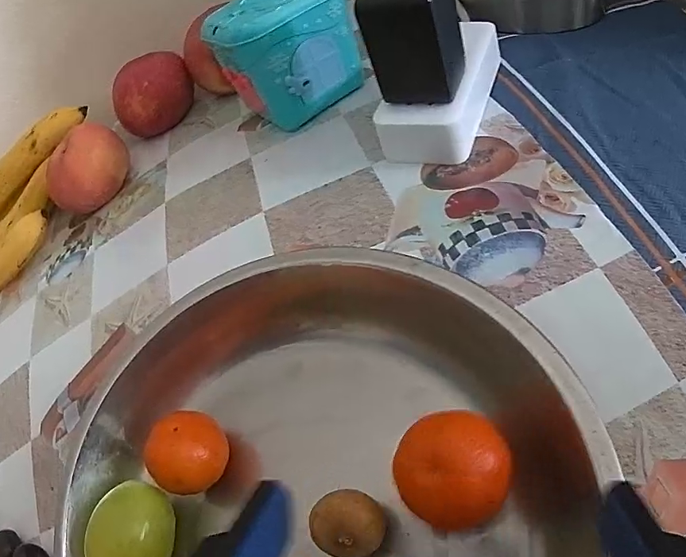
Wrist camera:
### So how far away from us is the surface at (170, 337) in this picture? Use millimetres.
214mm

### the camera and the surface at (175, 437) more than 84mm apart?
yes

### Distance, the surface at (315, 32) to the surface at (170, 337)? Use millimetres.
194mm

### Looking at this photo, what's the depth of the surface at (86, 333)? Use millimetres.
283mm

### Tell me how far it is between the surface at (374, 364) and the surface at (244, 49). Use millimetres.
199mm

